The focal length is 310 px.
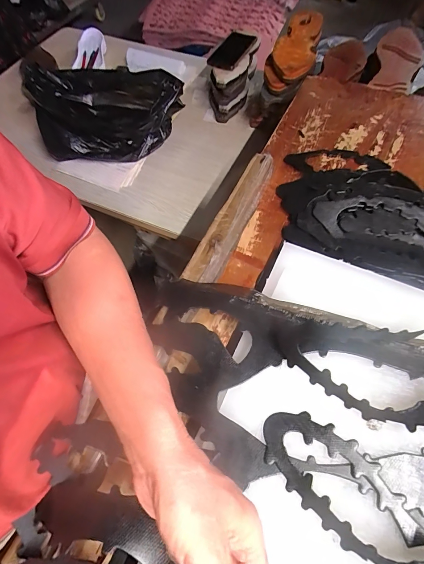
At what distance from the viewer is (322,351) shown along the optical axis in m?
0.344

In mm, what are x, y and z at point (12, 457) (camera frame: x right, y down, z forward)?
(-165, 145, 259)

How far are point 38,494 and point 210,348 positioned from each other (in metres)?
0.207

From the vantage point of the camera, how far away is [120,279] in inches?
12.07

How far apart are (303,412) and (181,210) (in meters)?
0.548

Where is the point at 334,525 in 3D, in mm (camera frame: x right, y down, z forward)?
(104, 207, 266)

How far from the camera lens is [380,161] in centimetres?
52.3

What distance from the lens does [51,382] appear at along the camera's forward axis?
29.9 centimetres

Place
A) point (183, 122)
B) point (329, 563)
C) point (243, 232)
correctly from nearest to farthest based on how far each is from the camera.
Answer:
point (329, 563)
point (243, 232)
point (183, 122)

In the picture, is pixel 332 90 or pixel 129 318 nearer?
pixel 129 318

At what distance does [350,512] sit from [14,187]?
393 millimetres

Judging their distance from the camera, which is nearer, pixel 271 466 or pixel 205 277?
pixel 271 466

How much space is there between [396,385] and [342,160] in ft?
1.230

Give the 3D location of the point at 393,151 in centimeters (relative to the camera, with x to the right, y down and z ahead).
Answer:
(31.1, -22.4, 53.8)

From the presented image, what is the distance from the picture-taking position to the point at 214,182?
78.7 centimetres

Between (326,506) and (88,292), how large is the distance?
0.933 feet

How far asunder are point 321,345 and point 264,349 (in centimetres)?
6.0

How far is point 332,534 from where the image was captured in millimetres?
268

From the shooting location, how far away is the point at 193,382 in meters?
0.338

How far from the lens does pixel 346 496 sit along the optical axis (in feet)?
0.926

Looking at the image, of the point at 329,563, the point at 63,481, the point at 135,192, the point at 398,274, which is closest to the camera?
the point at 329,563

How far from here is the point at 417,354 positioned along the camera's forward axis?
1.108ft
